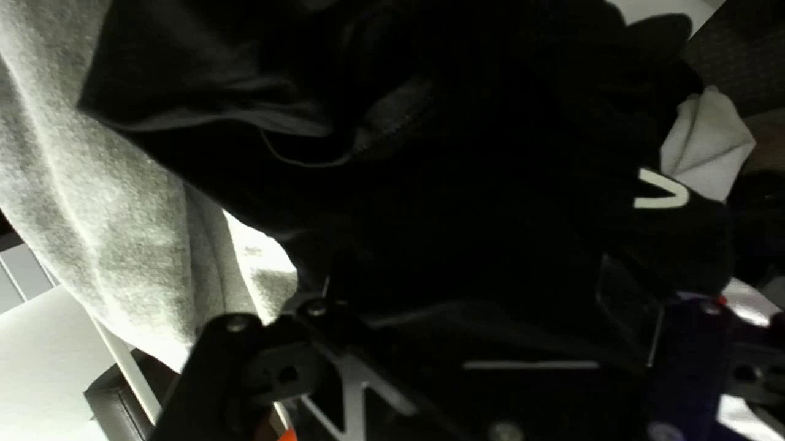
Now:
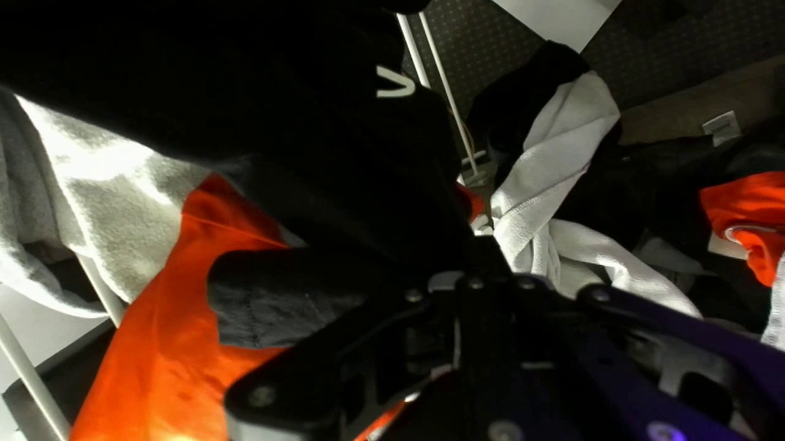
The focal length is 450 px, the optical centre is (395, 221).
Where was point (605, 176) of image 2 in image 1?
[742, 215]
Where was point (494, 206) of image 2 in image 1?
hidden
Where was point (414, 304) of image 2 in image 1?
on the gripper
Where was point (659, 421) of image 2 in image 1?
on the gripper
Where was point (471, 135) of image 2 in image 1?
hidden
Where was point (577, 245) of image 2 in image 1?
hidden
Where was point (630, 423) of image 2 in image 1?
on the gripper
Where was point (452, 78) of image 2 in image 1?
hidden
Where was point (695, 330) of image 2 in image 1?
on the gripper
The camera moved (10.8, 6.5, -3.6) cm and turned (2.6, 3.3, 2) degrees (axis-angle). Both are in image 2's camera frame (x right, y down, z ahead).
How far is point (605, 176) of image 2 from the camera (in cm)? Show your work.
Match in image 1: (742, 215)
Lens distortion: small
With the camera's turn undone = (742, 215) rotated by (-2.6, -3.3, -2) degrees = (702, 224)
Shift in x = 702 - 605 = 97 px
Pixels from centre = 702 - 395 = 307 px
Depth = (focal length * move right - pixels from centre * move ahead) / shift = (450 * 10.8 - 307 * (-3.6)) / 97 = (4860 - (-1105.2)) / 97 = 5965.2 / 97 = 61.5 cm
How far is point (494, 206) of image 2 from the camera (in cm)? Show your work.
Match in image 1: hidden, so can't triangulate
Estimated depth ~ 59.7 cm
